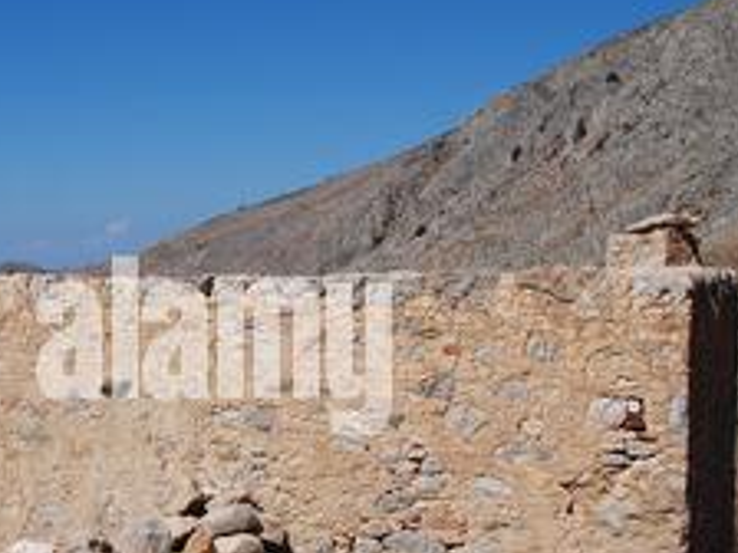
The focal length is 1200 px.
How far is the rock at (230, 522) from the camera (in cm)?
760.2
